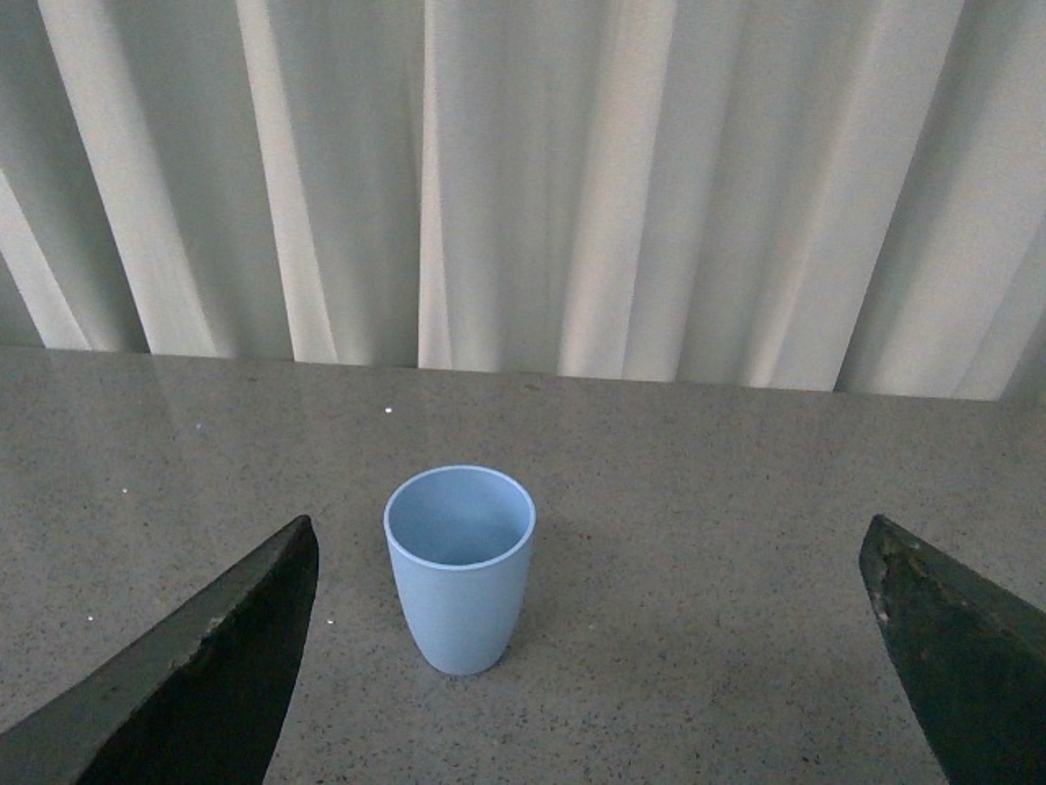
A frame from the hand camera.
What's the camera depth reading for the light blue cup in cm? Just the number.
40
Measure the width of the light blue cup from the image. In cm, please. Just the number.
7
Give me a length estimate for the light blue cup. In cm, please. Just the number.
12
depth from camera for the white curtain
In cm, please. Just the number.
56
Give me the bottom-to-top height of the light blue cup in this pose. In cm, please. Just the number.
10
